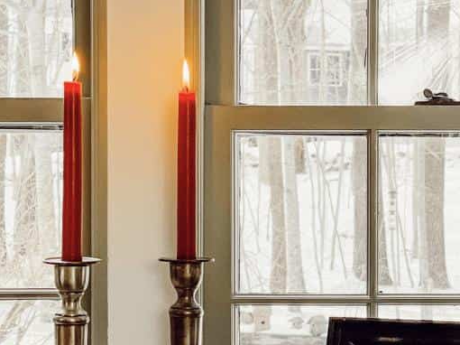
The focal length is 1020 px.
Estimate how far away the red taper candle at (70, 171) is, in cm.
148.2
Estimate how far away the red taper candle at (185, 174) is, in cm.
157.7
